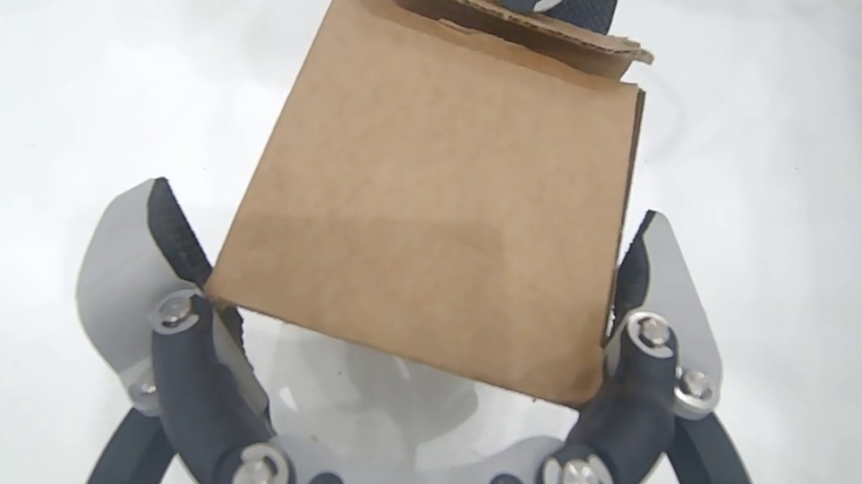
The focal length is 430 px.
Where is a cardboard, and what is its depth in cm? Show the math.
Position in the image: (433, 207)
Endpoints: (278, 123), (620, 230)
Apparent size = √((620 - 278)² + (230 - 123)²) = 358 px
Real size ≈ 8.2 cm
Depth = focal length · real size / apparent size = 430 · 8.2 / 358 = 9.8 cm
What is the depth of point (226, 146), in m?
0.174
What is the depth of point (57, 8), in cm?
18.4
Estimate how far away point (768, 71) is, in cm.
22.2
